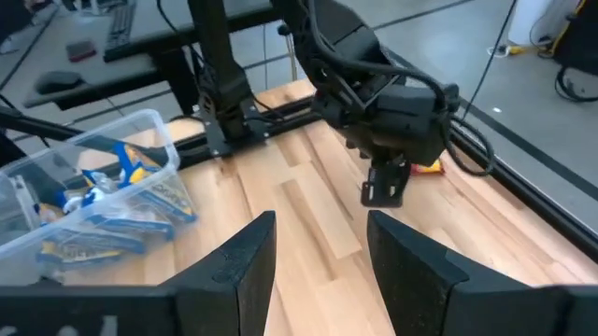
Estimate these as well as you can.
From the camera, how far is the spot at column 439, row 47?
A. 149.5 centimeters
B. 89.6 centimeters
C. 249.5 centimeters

C.

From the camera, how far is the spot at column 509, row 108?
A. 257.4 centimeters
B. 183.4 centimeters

B.

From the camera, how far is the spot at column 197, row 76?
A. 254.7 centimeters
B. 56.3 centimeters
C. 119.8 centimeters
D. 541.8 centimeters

B.

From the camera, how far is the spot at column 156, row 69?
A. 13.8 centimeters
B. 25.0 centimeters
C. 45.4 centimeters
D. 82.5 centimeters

D.

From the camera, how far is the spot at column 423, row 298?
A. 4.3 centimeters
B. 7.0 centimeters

B.

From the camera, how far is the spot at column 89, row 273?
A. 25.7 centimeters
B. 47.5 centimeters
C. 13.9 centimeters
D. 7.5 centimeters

B.

